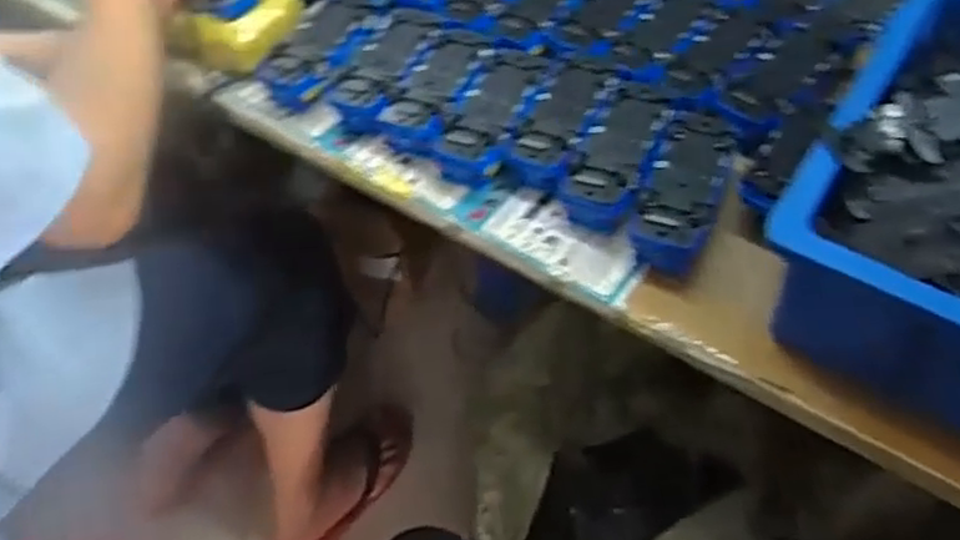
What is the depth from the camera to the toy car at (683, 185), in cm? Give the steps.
Edges: (715, 118), (650, 270)
True size across the view ≈ 12.0 cm
Size in the image = √((715 - 650)² + (270 - 118)²) = 165 px
Focal length ≈ 820 px
Depth = focal length · true size / size in the image = 820 · 12.0 / 165 = 59.6 cm
